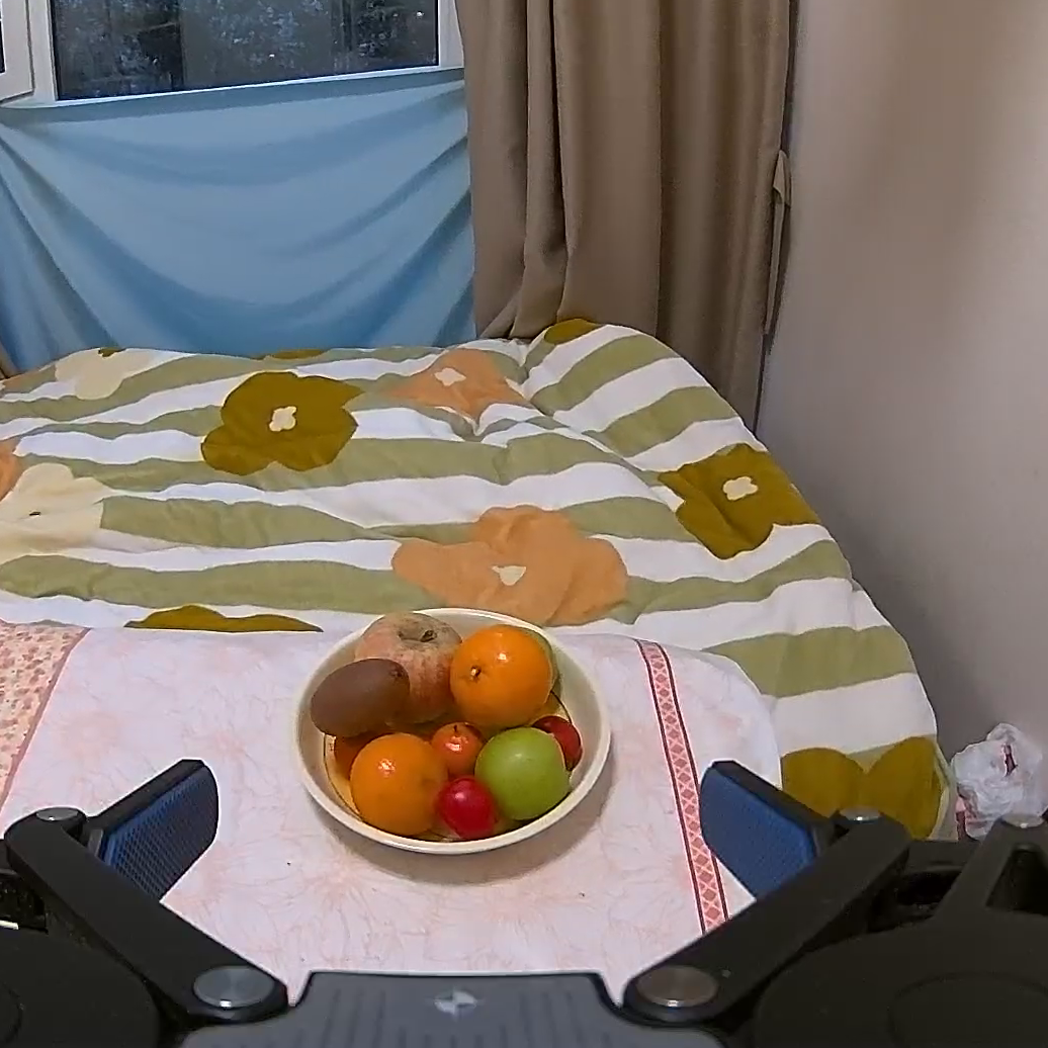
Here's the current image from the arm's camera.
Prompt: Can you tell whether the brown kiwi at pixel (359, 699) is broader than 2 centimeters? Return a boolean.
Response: True

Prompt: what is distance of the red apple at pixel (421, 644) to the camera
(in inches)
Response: About 18 inches

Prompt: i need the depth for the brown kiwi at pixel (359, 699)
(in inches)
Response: About 16 inches

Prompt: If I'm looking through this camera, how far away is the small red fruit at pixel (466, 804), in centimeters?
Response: About 40 centimeters

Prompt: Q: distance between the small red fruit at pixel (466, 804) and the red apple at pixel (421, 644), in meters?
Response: About 0.11 meters

